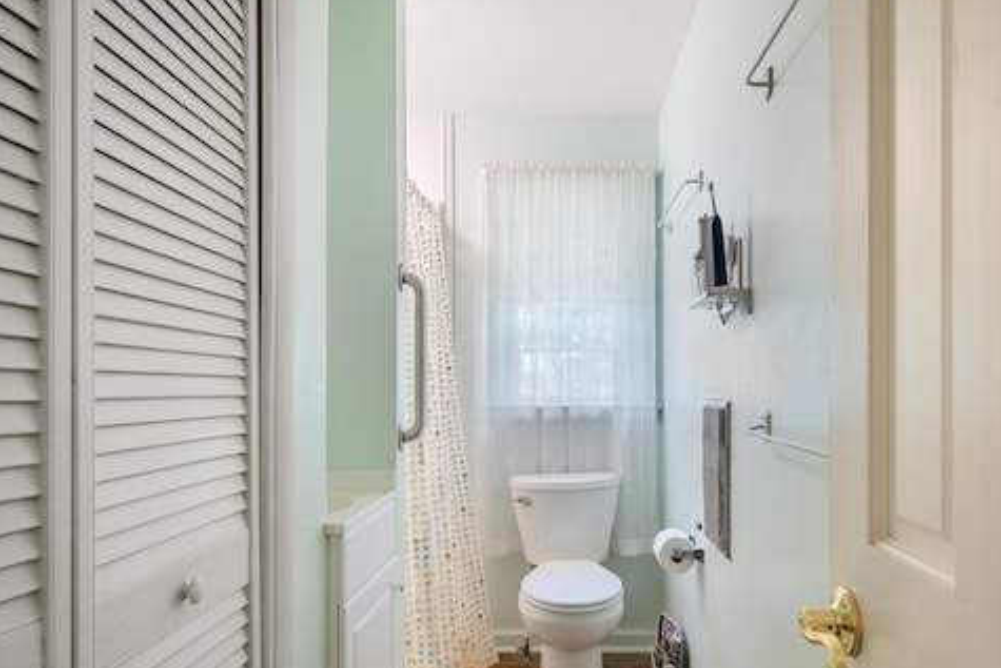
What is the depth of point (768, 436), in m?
1.285
